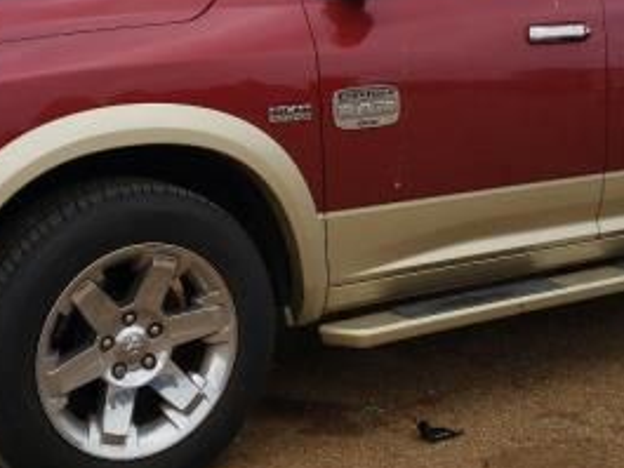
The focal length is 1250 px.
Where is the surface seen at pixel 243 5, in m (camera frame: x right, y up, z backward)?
(-0.18, 0.62, -3.34)

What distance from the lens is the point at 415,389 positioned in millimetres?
4200

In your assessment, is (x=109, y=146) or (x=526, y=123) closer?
(x=109, y=146)

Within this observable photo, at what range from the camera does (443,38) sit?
360 cm

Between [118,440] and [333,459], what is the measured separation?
2.20ft

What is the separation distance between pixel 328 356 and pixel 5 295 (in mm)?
1793

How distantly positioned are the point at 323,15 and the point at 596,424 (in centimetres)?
151

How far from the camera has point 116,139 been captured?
309cm

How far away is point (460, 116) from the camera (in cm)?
365

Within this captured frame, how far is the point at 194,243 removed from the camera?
323 centimetres

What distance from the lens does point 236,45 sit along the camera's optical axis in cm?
328

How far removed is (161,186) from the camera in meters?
3.25

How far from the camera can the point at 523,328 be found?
4.88 m

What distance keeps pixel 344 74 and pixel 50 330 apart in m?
1.05

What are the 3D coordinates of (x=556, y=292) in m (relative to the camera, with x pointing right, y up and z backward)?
(0.77, -0.18, -3.91)

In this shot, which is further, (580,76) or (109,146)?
(580,76)

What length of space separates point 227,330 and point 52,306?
51 cm

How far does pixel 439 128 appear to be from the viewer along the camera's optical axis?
362 centimetres

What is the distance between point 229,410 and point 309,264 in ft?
1.50

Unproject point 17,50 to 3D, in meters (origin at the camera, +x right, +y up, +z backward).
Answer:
(-0.71, 0.45, -3.02)

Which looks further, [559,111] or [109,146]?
[559,111]
